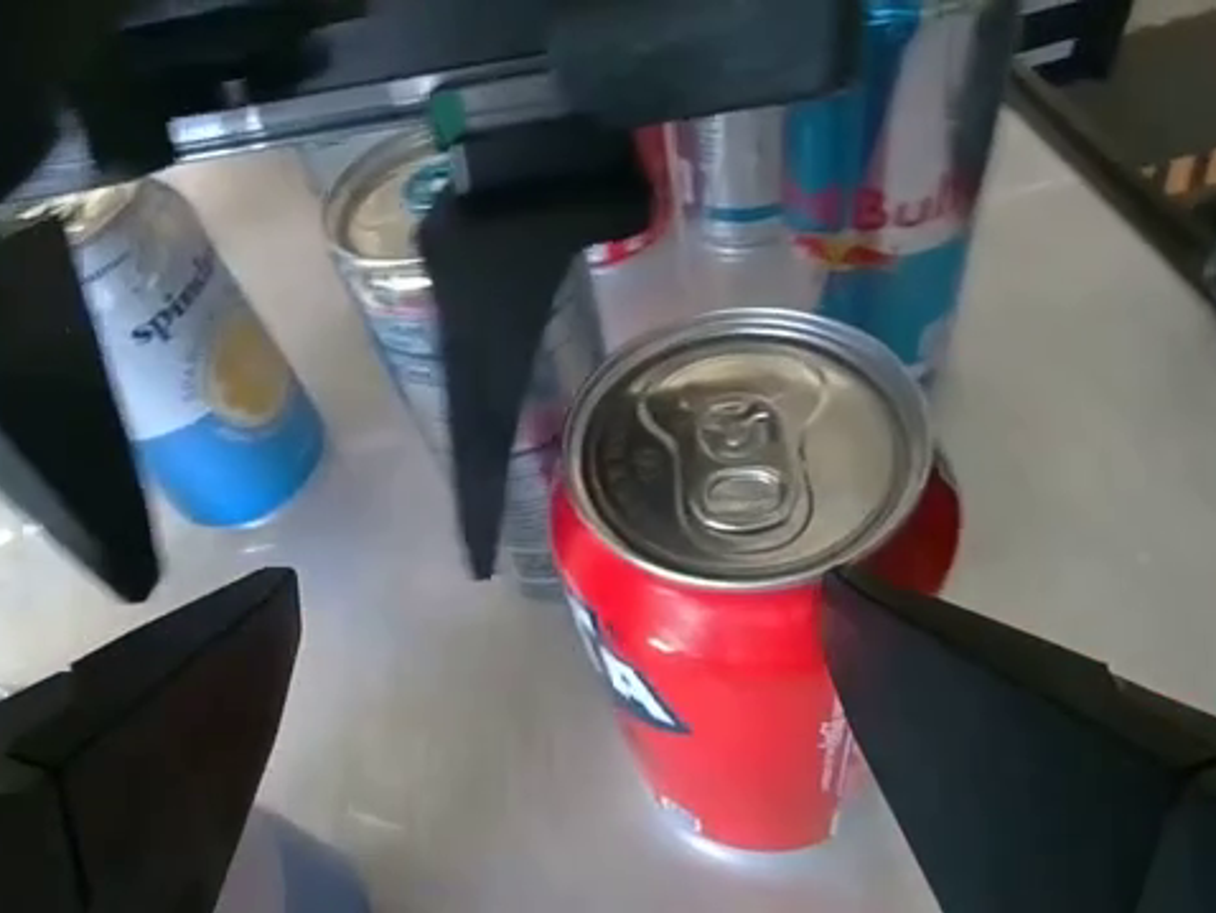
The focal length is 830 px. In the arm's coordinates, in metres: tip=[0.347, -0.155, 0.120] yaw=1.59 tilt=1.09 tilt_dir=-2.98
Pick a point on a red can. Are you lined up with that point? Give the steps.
Red can: at (749, 481)
Spot straight below the gripper: (671, 876)
Offset right in the picture ≈ 0.026 m
Offset up in the picture ≈ 0.022 m
Picture right, in the arm's axes = (cos(yaw), sin(yaw)) = (cos(1.59), sin(1.59)) = (-0.019, 1.000)
Picture up, in the arm's axes = (-sin(yaw), cos(yaw)) = (-1.000, -0.019)
Move = offset right * picture right + offset up * picture up = 0.026 * (-0.019, 1.000) + 0.022 * (-1.000, -0.019) = (-0.022, 0.026) m
New position = tip + move = (0.347, -0.155) + (-0.022, 0.026) = (0.325, -0.129) m
Distance to move = sqrt((-0.022)^2 + 0.026^2) = 0.034 m
Lined up (within 0.02 m)? 0.034 >= 0.02, so no
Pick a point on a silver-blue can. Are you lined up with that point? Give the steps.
Silver-blue can: at (222, 420)
Spot straight below the gripper: (671, 876)
Offset right in the picture ≈ -0.123 m
Offset up in the picture ≈ 0.129 m
Picture right, in the arm's axes = (cos(yaw), sin(yaw)) = (cos(1.59), sin(1.59)) = (-0.019, 1.000)
Picture up, in the arm's axes = (-sin(yaw), cos(yaw)) = (-1.000, -0.019)
Move = offset right * picture right + offset up * picture up = -0.123 * (-0.019, 1.000) + 0.129 * (-1.000, -0.019) = (-0.127, -0.125) m
New position = tip + move = (0.347, -0.155) + (-0.127, -0.125) = (0.220, -0.280) m
Distance to move = sqrt((-0.127)^2 + (-0.125)^2) = 0.178 m
Lined up (within 0.02 m)? 0.178 >= 0.02, so no
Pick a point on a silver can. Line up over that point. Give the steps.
Silver can: at (380, 199)
Spot straight below the gripper: (671, 876)
Offset right in the picture ≈ -0.034 m
Offset up in the picture ≈ 0.100 m
Picture right, in the arm's axes = (cos(yaw), sin(yaw)) = (cos(1.59), sin(1.59)) = (-0.019, 1.000)
Picture up, in the arm's axes = (-sin(yaw), cos(yaw)) = (-1.000, -0.019)
Move = offset right * picture right + offset up * picture up = -0.034 * (-0.019, 1.000) + 0.100 * (-1.000, -0.019) = (-0.099, -0.036) m
New position = tip + move = (0.347, -0.155) + (-0.099, -0.036) = (0.248, -0.191) m
Distance to move = sqrt((-0.099)^2 + (-0.036)^2) = 0.105 m
Lined up before moving (within 0.02 m)? 0.105 >= 0.02, so no
